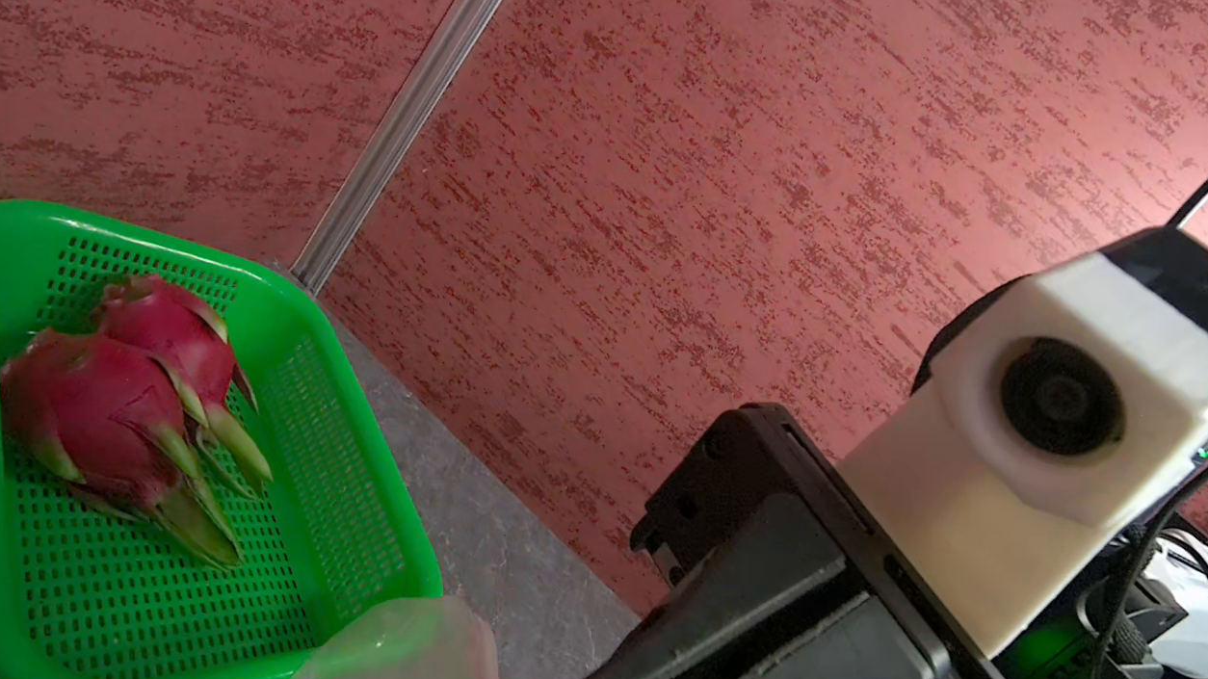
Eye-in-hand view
1. The dragon fruit seen at (91, 399) should sit in the middle of the final image. Trimming is not allowed, only adding canvas: which side, right or left?
left
2. Which border of the frame, right or left, lies furthest from the green perforated basket seen at (123, 636)?
right
